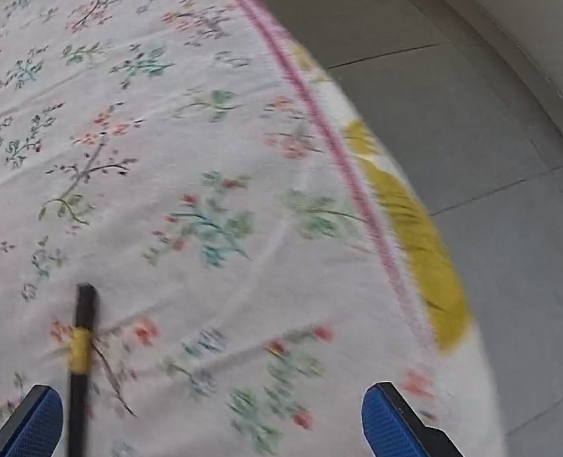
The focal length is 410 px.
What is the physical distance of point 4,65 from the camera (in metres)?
0.246

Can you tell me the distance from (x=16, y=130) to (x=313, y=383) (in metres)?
0.229

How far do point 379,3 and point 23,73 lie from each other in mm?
678

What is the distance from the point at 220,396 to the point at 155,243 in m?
0.072

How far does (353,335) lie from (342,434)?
37mm

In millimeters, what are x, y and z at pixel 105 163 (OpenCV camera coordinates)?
(-89, -35, 193)

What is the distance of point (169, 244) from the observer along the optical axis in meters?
0.170

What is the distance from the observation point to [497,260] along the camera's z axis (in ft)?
1.570

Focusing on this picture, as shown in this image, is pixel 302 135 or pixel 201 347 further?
pixel 302 135

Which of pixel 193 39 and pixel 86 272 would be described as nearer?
pixel 86 272

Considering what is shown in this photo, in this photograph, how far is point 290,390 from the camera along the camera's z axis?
0.463ft

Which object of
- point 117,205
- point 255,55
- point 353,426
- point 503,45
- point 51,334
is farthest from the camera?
point 503,45

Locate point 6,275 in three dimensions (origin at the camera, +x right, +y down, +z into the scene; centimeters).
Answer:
(-13.8, 2.1, 17.1)

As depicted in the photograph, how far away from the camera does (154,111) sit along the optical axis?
0.203 metres

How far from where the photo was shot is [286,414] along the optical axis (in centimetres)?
13.8

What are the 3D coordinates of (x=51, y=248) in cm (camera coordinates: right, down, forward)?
(-11.1, 0.8, 17.5)

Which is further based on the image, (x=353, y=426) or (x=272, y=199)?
(x=272, y=199)

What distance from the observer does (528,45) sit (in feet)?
1.674

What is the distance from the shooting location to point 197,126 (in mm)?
196

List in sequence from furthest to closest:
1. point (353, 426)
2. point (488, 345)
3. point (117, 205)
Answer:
point (488, 345) > point (117, 205) > point (353, 426)

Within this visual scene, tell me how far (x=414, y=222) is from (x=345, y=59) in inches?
21.32

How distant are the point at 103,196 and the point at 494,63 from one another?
706mm

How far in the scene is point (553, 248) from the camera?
47.9cm
